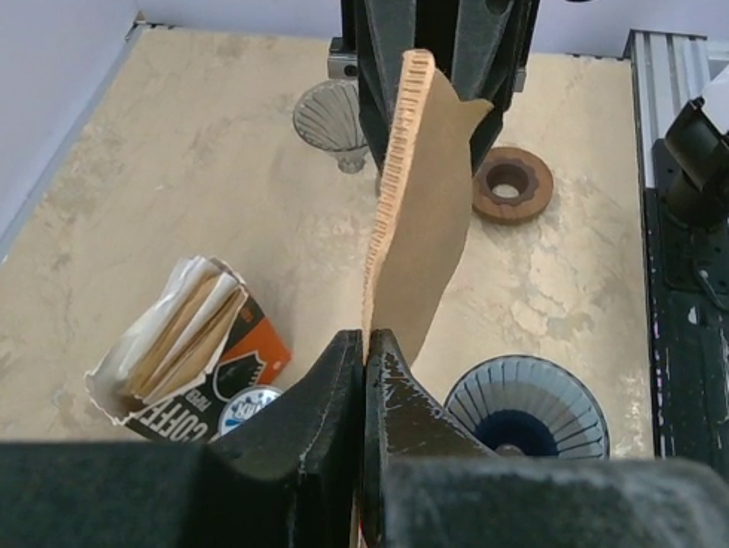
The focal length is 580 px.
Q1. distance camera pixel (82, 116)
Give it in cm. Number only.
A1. 78.3

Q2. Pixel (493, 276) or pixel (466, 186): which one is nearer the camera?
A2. pixel (466, 186)

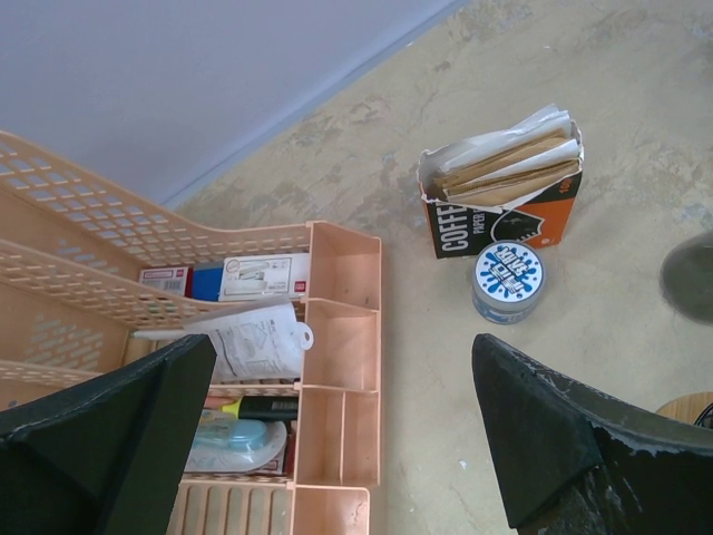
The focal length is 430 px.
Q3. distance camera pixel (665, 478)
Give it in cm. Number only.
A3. 5.5

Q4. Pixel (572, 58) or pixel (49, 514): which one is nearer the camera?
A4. pixel (49, 514)

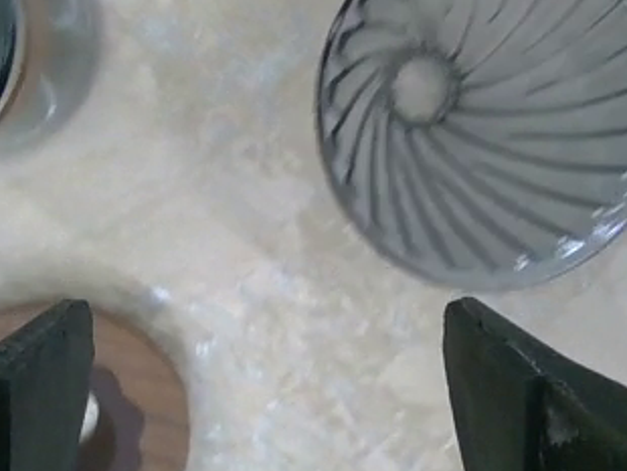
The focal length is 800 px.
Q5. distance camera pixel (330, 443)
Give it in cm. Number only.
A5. 33.4

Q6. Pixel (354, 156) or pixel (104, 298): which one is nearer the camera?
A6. pixel (354, 156)

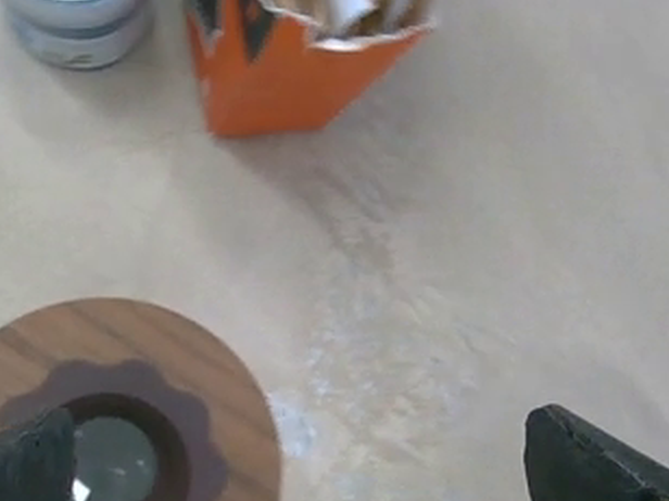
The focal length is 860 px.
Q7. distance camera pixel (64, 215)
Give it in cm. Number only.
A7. 37.3

